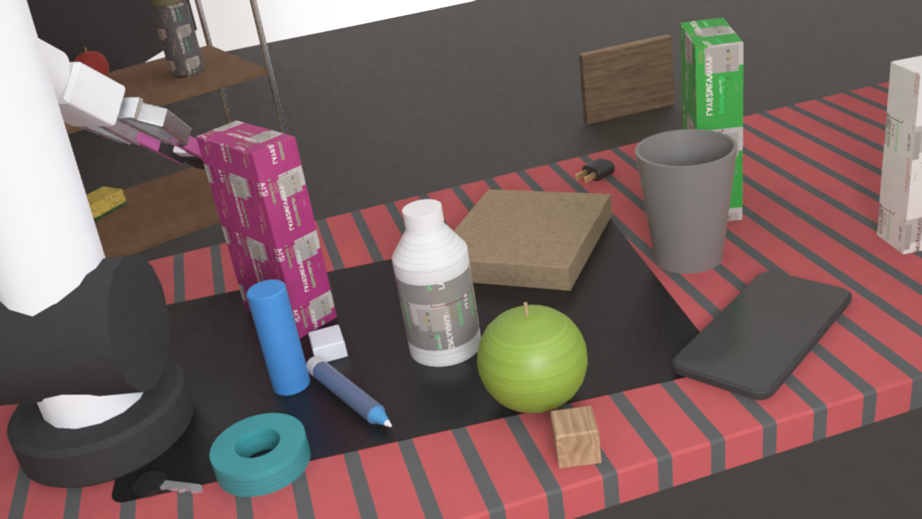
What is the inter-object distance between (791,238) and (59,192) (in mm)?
609

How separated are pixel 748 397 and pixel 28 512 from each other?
510 millimetres

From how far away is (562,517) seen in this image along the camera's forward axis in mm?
604

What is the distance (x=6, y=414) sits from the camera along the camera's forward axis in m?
0.76

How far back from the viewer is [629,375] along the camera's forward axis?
690 millimetres

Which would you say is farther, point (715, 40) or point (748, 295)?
point (715, 40)

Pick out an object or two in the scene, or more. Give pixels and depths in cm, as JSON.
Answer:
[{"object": "phone", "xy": [762, 334], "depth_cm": 69.8}]

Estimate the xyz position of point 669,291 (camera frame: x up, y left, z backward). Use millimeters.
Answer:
(-27, -178, -787)

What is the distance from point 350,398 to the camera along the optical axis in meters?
0.69

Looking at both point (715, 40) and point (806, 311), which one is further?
point (715, 40)

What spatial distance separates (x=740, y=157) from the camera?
2.797 ft

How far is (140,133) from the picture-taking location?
36.23 inches

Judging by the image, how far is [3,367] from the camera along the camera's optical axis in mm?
629

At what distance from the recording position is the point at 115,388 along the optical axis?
644 mm

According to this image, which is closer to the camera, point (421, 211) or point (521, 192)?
point (421, 211)

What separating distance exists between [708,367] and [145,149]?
3.38 meters

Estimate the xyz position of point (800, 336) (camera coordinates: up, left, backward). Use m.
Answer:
(-0.058, -0.253, -0.689)

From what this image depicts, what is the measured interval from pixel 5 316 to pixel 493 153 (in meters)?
2.57
